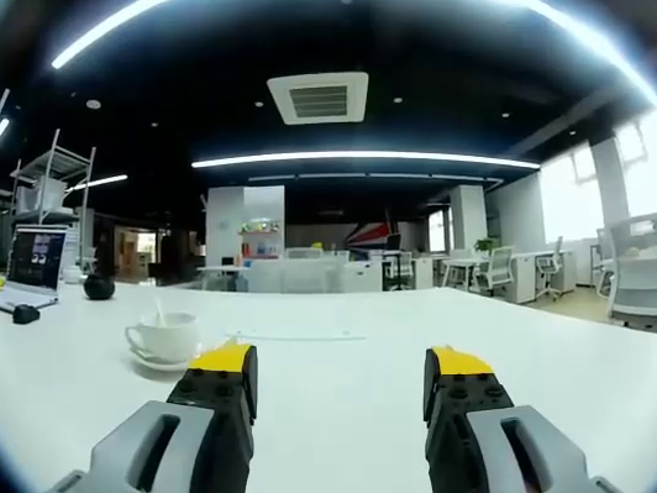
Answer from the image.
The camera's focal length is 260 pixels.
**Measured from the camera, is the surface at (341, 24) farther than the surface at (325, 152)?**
no

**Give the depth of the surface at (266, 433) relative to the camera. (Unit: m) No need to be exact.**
0.2 m

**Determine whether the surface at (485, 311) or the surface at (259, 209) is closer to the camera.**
the surface at (485, 311)

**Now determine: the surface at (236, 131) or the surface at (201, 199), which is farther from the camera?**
the surface at (201, 199)

